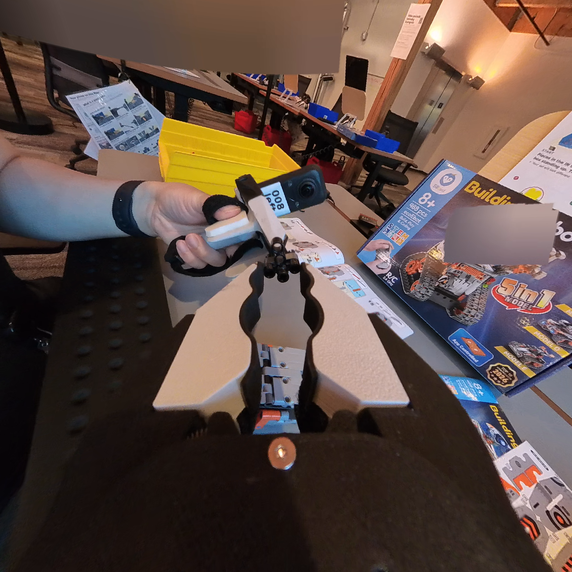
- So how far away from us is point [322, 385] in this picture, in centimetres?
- 6.9 centimetres
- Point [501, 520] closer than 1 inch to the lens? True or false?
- false
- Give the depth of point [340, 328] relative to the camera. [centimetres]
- 8.7 centimetres
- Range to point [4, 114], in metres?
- 1.876 metres
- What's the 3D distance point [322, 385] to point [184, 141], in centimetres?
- 67.6 centimetres
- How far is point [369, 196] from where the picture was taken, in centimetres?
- 326.5 centimetres
